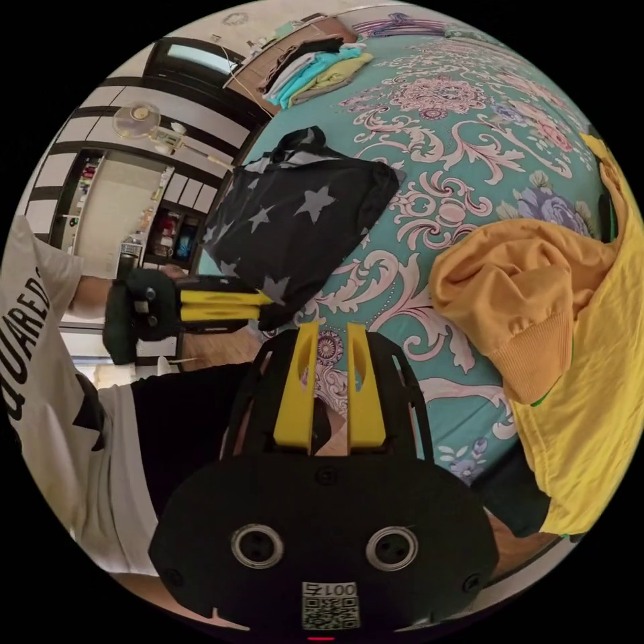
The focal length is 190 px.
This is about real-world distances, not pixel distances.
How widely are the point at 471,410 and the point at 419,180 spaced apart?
30.7 centimetres

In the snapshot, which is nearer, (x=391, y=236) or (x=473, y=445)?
(x=473, y=445)

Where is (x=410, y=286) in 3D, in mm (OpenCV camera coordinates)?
(105, -53, 211)

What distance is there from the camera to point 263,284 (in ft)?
1.097

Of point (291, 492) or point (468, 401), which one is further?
point (468, 401)

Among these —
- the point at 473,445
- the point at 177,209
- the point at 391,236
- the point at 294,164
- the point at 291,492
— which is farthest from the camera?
the point at 177,209

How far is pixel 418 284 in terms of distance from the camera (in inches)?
8.11

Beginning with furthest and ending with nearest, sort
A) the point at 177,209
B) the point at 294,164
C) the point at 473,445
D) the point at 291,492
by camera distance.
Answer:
the point at 177,209
the point at 294,164
the point at 473,445
the point at 291,492

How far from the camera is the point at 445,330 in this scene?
184 mm

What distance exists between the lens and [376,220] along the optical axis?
238mm

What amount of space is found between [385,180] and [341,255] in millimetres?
136

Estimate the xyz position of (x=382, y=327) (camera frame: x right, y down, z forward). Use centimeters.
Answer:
(7.2, -0.4, 22.6)

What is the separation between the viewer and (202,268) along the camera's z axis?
0.605 m

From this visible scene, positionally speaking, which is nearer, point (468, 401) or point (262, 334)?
point (468, 401)

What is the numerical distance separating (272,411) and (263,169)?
2.055ft

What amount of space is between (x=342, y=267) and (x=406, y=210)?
0.125 meters

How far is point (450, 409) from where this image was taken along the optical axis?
6.76 inches

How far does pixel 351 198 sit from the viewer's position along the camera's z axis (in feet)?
0.829

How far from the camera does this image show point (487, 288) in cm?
12.3

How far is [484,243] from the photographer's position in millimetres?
146

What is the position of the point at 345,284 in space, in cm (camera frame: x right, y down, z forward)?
(3.0, -6.5, 26.2)

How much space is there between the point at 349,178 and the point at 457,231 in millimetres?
193

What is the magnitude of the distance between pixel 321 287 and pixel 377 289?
8.8 centimetres
